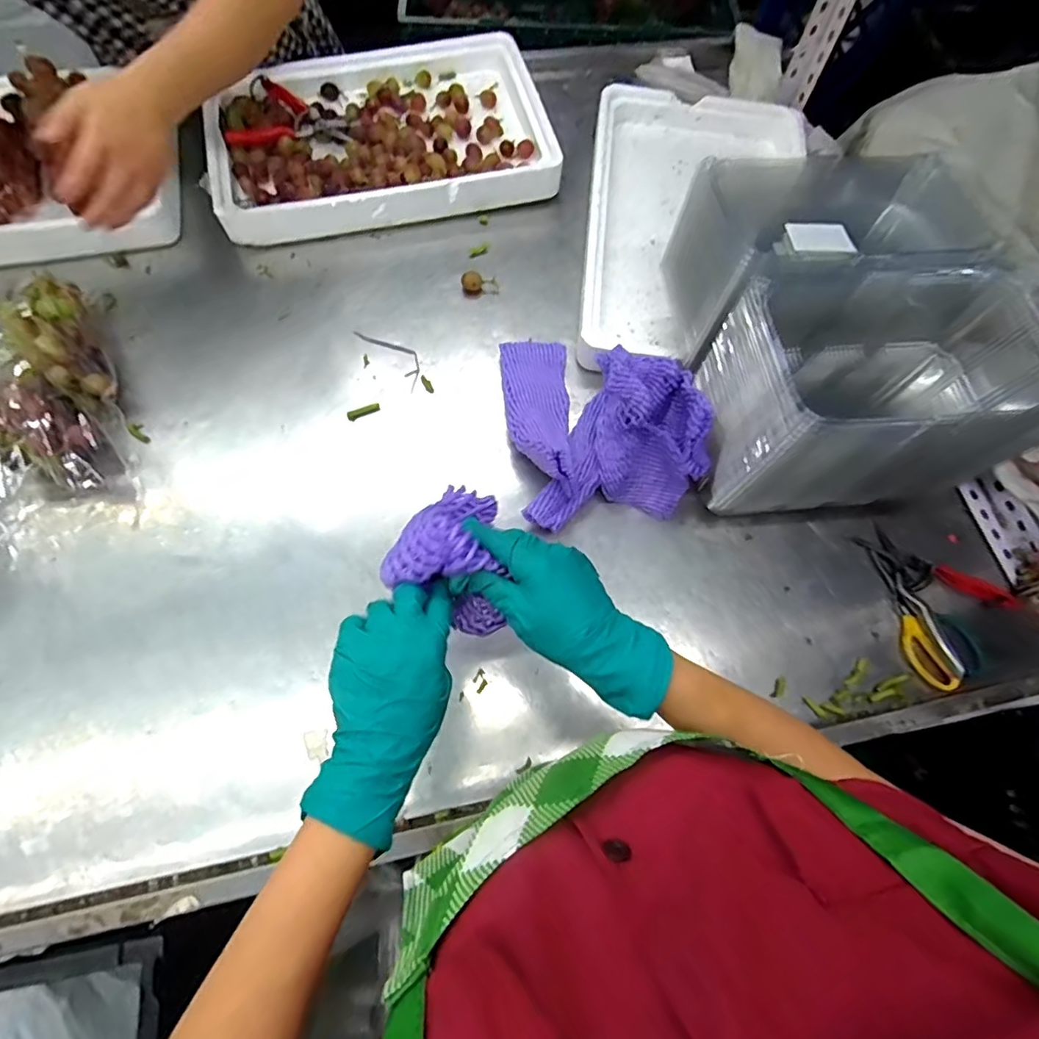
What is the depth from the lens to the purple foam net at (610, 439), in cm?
57.6
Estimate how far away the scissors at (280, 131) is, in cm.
78.1
